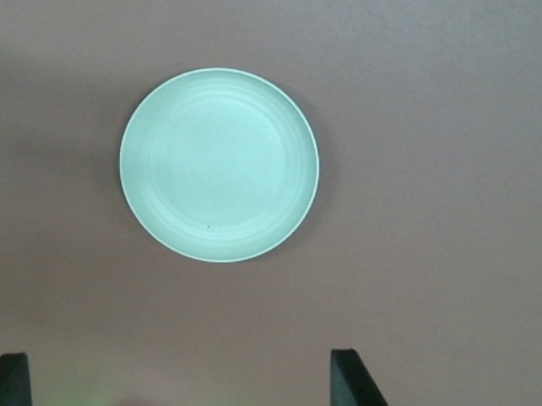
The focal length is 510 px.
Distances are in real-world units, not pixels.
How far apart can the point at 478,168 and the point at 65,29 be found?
48.9cm

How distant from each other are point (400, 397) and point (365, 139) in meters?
0.344

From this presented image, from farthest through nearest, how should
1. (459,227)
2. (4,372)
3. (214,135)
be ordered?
(459,227) > (214,135) > (4,372)

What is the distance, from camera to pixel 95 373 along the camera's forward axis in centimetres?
68.6

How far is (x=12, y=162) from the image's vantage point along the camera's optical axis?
593 millimetres

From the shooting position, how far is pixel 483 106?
22.54 inches

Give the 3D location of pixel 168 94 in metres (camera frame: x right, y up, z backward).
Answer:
(-0.114, 0.121, -0.553)

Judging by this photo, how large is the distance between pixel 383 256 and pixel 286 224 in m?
0.125

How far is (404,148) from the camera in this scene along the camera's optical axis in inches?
23.12

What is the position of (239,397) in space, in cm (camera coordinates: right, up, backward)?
(-4.4, -25.9, -69.5)

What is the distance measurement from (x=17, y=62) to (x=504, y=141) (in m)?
0.556

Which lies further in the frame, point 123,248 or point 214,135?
point 123,248

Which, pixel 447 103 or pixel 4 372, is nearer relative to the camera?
pixel 4 372

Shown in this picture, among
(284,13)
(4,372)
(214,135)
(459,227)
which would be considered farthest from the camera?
(459,227)

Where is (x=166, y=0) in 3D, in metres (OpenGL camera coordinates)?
(-0.113, 0.221, -0.536)

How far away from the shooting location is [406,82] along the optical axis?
0.564 m

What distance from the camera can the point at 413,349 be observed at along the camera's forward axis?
2.194 ft

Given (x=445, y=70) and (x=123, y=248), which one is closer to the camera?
(x=445, y=70)

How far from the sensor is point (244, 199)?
0.600 m

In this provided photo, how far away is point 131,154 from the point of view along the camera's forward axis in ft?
1.870

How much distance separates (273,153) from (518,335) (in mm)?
374

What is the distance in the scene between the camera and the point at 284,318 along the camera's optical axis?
0.656m

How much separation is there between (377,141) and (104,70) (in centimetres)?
31.9
